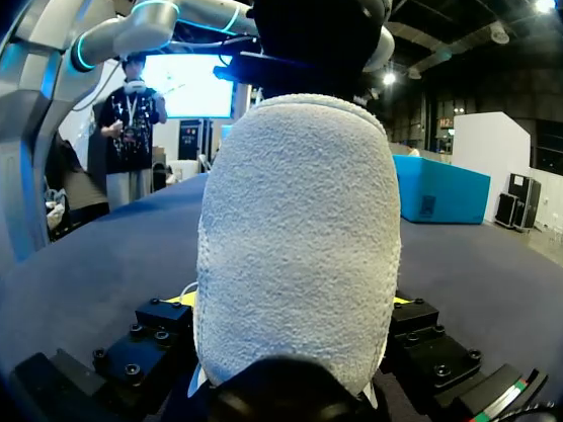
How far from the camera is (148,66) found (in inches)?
53.76

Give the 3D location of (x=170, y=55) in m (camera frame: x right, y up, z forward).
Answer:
(-1.054, 1.456, 1.397)

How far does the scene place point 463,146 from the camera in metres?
3.773

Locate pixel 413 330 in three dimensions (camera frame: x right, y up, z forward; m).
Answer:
(0.051, -0.047, 0.062)

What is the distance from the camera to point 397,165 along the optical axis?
0.458m

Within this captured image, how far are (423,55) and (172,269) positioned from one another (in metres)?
6.553

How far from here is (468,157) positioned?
366.3cm

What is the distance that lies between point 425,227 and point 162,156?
12.724 ft

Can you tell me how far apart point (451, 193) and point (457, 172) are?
2.10 inches

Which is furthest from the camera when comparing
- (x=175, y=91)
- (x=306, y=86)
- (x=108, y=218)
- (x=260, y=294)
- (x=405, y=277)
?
(x=175, y=91)

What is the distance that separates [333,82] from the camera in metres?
0.113

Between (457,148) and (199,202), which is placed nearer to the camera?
(199,202)

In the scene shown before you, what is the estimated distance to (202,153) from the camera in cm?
409.3

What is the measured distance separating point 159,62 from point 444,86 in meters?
6.874

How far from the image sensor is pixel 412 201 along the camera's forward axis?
398 millimetres

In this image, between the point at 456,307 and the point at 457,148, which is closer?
the point at 456,307

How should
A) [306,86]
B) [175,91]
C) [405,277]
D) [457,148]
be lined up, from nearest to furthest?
1. [306,86]
2. [405,277]
3. [175,91]
4. [457,148]

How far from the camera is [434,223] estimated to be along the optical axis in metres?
0.399

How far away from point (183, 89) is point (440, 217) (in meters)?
2.032

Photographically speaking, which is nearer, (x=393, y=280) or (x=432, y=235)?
(x=393, y=280)

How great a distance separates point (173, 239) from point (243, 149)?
0.250 metres

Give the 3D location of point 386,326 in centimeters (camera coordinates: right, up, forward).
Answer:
(3.2, -3.6, 5.3)

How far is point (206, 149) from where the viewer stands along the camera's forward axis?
4094 millimetres
